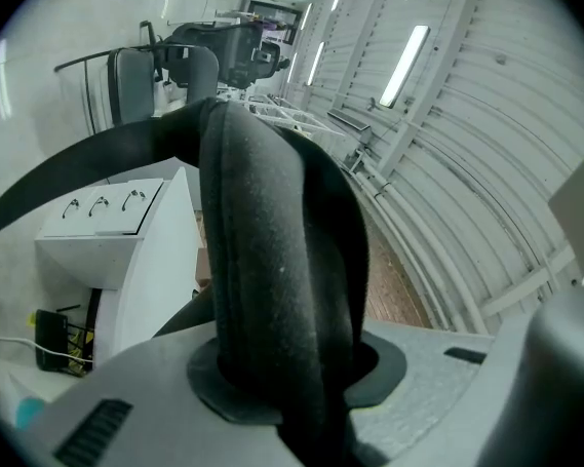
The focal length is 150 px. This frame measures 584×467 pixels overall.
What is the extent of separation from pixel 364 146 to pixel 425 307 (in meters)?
2.359

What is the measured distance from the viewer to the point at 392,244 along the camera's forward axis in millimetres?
1565

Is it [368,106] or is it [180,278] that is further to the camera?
[368,106]

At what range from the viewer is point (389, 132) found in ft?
5.849

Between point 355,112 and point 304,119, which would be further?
point 355,112

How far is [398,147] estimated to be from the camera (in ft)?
5.084

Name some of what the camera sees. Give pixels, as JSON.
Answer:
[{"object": "thick padded shoulder strap", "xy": [271, 260]}]

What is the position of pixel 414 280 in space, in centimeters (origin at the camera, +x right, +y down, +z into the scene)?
(121.8, 47.4, 128.1)

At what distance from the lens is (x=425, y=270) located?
1.154 m

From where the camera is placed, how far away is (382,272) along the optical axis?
4.187 ft

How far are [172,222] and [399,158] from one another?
2395mm

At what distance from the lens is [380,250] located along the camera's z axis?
1450 mm

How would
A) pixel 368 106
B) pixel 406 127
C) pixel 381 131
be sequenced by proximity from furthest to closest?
1. pixel 381 131
2. pixel 368 106
3. pixel 406 127

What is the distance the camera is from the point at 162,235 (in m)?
0.411

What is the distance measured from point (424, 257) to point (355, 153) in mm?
1709

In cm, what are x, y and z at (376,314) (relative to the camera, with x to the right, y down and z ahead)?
(62.5, 60.4, 99.5)

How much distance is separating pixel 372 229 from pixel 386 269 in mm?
513

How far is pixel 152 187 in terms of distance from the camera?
0.487 meters
